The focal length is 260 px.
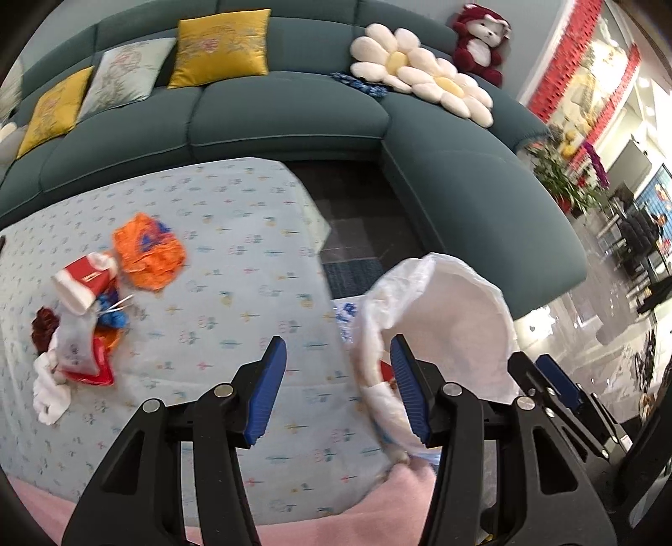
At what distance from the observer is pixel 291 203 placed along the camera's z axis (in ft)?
1.294

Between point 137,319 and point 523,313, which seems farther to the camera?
point 523,313

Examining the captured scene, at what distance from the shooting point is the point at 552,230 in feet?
2.067

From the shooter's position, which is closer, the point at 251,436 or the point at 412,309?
the point at 251,436

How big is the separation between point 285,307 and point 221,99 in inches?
32.04

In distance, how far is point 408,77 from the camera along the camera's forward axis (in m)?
0.962

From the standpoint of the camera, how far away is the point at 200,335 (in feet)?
0.854

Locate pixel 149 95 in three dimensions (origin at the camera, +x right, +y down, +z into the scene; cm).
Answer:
(-73.2, -69.3, 62.3)

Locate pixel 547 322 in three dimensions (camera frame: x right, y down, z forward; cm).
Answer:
(108.8, 25.4, 99.1)

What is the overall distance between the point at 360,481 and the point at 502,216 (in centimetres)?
67.1

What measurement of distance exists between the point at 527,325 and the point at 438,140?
90.2 centimetres

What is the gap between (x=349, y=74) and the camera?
3.309 ft

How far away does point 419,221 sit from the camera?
2.405 feet

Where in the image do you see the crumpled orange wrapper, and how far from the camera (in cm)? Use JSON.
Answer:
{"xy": [149, 258], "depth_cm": 26.9}

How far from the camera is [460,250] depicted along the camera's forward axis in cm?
58.1

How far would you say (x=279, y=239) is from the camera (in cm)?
35.3

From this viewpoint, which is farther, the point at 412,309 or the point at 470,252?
the point at 470,252

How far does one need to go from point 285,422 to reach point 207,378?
9.6cm
